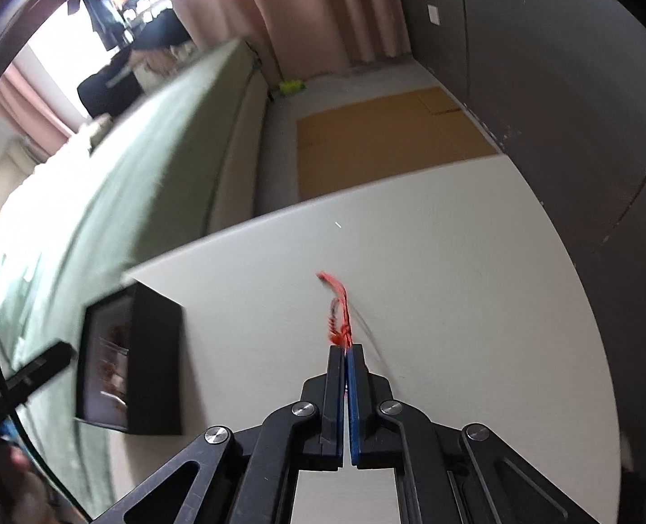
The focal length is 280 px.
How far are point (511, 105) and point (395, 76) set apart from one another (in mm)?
762

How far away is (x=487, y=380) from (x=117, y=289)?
0.943ft

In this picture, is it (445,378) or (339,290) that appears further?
(339,290)

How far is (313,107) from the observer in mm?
1168

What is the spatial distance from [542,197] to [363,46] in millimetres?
1144

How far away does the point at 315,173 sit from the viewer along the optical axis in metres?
0.92

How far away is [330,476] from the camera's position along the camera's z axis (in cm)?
13.3

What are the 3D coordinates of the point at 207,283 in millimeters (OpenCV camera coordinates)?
(-105, 18, 238)

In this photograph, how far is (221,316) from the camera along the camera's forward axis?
0.22 metres

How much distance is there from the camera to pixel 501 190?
18.2 centimetres

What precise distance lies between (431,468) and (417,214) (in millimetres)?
178

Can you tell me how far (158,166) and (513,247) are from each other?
0.55 meters

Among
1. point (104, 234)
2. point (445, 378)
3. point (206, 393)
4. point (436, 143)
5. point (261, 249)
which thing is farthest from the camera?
point (436, 143)

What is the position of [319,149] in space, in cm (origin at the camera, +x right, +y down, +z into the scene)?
(-1.7, -42.0, 98.3)

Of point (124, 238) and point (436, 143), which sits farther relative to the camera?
point (436, 143)

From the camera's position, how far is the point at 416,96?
993 millimetres

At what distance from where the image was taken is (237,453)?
0.06 meters

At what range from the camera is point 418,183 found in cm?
21.0

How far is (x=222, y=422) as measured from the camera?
172 millimetres

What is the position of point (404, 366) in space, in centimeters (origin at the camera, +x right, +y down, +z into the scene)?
(4.8, 6.2, 15.3)

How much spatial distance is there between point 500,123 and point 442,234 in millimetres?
798

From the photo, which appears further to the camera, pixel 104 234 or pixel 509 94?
pixel 509 94

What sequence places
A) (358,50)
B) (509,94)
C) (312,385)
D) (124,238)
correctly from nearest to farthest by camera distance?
(312,385) → (124,238) → (509,94) → (358,50)
